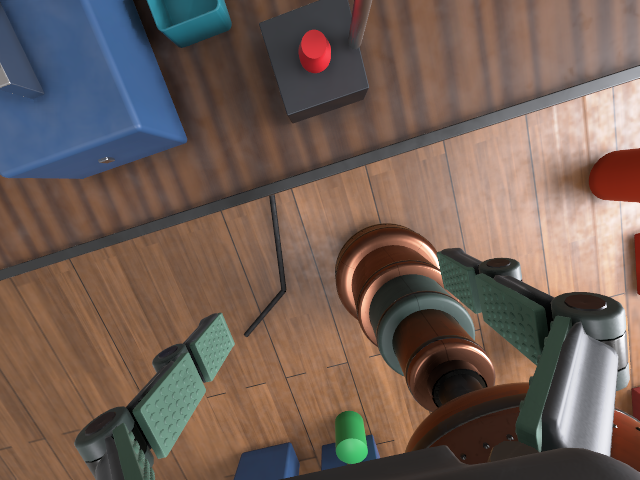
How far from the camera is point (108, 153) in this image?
39.7 centimetres

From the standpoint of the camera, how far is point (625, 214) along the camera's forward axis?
1.330m

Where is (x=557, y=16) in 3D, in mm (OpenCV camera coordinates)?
(376, -354, 417)

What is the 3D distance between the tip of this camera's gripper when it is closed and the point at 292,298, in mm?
1353

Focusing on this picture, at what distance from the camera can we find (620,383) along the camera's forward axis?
77 mm

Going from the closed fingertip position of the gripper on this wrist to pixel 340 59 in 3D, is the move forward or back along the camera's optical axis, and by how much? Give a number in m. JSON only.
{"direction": "forward", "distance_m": 0.218}

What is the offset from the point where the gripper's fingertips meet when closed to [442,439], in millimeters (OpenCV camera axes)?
(164, 240, 200)

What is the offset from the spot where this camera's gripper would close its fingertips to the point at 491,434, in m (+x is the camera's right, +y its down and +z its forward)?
(0.211, 0.209, 0.167)

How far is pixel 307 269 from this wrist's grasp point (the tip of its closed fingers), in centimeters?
127.9

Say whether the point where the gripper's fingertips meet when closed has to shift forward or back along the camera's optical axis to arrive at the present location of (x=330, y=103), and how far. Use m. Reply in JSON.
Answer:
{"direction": "forward", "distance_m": 0.243}

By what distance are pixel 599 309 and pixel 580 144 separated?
1.735 m

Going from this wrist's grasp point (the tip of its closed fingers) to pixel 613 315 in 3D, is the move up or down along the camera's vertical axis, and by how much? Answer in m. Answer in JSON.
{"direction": "up", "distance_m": 0.017}

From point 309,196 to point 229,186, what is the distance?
87.8 centimetres

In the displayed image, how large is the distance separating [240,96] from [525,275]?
1.631 m

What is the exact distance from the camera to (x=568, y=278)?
1412 mm

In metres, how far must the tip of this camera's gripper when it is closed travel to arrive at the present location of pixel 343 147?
0.365

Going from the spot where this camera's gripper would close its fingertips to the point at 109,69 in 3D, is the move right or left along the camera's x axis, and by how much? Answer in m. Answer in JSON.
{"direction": "left", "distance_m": 0.272}

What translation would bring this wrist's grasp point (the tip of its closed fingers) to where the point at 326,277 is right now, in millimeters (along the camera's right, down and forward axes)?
(29, 168, 1279)

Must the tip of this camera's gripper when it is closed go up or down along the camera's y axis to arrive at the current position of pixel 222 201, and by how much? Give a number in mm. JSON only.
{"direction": "up", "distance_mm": 108}

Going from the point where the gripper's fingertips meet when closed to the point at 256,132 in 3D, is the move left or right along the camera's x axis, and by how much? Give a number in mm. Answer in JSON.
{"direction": "left", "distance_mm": 119}
